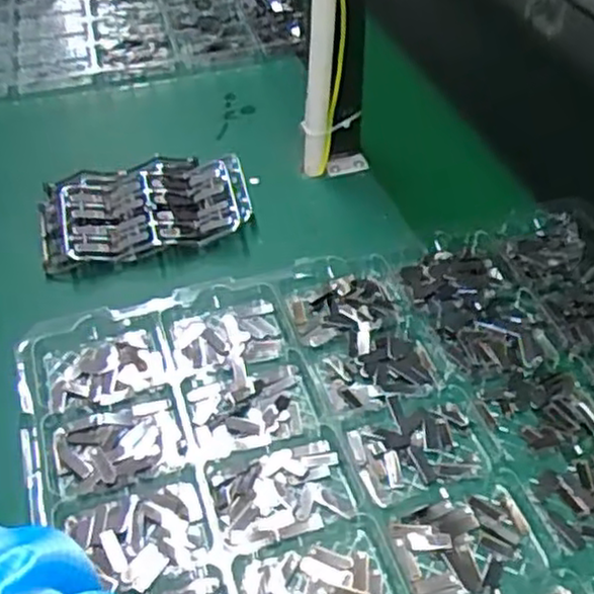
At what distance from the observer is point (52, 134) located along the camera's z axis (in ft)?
2.673

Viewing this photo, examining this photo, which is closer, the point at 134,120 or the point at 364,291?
the point at 364,291

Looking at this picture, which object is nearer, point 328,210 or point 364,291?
point 364,291

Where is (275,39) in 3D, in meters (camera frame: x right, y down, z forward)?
(-0.025, -0.308, 0.896)

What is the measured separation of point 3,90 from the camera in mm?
841

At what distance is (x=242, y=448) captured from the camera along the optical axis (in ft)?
1.619

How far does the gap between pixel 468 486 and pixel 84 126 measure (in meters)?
0.582

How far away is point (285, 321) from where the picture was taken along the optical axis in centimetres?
57.4

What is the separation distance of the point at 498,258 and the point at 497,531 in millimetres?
251

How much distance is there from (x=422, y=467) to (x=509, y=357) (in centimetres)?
11.8

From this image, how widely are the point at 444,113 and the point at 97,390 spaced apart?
49.6 centimetres

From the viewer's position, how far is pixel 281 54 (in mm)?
877

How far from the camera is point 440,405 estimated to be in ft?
1.669

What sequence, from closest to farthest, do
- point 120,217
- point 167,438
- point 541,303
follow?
point 167,438 → point 541,303 → point 120,217

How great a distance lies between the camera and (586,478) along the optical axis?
0.467 metres

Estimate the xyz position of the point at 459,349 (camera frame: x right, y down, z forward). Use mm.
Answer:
(123, 40, 547)

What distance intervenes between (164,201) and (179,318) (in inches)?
5.01

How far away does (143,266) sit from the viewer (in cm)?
62.7

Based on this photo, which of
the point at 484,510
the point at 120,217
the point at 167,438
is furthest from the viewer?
the point at 120,217

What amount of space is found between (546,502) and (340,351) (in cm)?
17.9

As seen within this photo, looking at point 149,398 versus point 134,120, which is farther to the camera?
point 134,120

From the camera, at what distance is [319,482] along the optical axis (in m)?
0.471

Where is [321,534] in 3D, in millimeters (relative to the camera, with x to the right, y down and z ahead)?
(15, 147, 445)
